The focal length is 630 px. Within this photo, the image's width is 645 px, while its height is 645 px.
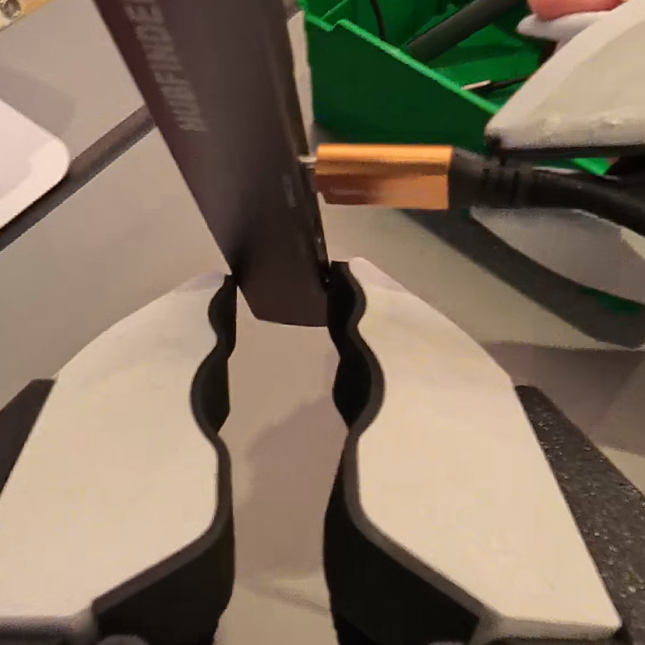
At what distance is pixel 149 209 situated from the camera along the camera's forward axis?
42.9cm

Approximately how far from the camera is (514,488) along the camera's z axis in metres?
0.079

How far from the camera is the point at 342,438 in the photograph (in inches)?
14.24

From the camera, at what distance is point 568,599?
0.067 metres

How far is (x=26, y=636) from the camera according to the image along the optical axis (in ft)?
0.198

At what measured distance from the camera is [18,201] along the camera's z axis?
1.374ft
